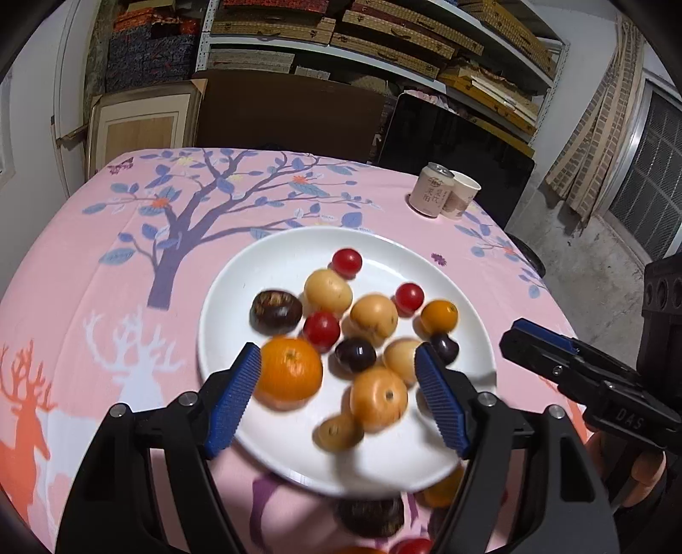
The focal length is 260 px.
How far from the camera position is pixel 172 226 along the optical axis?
10.44 inches

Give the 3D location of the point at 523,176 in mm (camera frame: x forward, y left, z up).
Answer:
(1247, -1177, 660)

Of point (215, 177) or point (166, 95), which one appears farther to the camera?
point (166, 95)

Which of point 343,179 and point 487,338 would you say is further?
point 343,179

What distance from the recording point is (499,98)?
37.47 inches

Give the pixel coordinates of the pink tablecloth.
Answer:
[106,264]

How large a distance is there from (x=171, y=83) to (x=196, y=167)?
92.6cm

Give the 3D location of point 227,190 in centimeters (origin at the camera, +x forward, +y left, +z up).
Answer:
(35.3, 16.4, 13.6)

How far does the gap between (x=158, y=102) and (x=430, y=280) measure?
128.5 cm

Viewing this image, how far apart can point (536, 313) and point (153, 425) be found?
0.477 meters

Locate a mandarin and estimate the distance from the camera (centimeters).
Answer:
[290,368], 15.0 centimeters

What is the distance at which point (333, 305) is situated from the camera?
208mm

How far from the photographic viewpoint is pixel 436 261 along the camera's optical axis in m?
0.362

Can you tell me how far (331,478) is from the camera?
122mm

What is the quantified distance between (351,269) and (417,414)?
15.1 cm

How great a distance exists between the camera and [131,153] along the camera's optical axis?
373 millimetres

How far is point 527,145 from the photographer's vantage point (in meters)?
1.136

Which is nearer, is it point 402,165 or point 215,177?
point 215,177

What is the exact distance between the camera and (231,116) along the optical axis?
935mm
